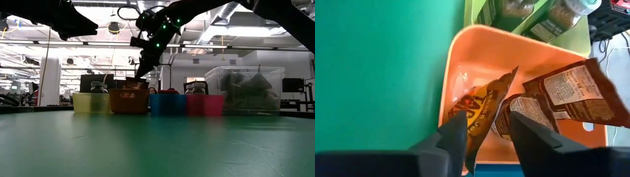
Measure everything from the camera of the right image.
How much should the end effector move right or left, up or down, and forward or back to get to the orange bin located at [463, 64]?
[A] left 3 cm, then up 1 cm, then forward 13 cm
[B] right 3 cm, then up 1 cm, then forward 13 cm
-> [A]
